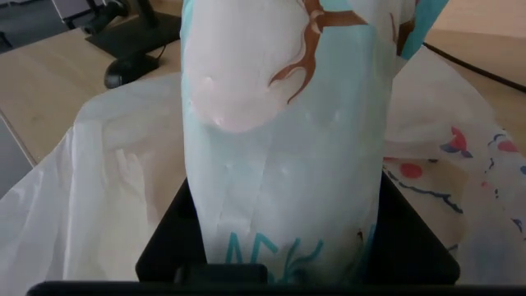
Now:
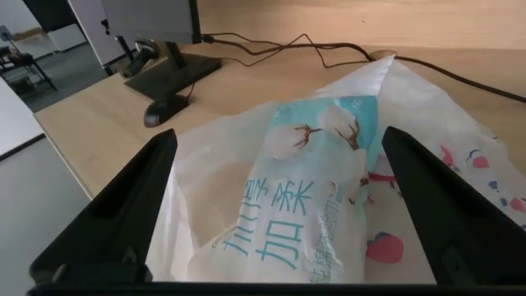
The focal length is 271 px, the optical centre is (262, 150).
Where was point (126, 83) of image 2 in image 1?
[87, 39]
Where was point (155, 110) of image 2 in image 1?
[118, 69]
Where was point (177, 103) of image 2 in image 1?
[145, 64]
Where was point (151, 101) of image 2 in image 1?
[114, 59]
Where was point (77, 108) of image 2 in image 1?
[25, 61]
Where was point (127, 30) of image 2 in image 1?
out of view
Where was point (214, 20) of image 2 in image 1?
out of view
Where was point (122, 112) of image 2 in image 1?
[79, 69]
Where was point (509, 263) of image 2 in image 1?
on the gripper
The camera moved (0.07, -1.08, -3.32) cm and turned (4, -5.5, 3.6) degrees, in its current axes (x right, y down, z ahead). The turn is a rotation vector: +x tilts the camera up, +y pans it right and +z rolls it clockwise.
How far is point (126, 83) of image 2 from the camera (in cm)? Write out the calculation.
In image 1: (87, 39)
Lens distortion: small
With the camera's turn undone = (87, 39) rotated by (-4, 5.5, -3.6) degrees = (120, 75)
Shift in y = 75 − 83 = -8 px, too small to triangulate
Depth by eye ≈ 65.2 cm
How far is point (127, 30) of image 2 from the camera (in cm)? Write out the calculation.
In image 1: out of view, so can't triangulate
Depth by eye ≈ 62.8 cm
